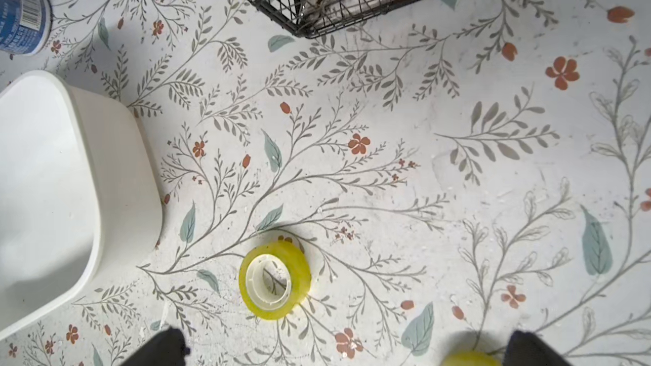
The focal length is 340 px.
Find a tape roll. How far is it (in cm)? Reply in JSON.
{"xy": [274, 272], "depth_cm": 25.6}
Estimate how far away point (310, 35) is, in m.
0.251
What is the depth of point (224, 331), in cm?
26.8
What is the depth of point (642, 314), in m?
0.180
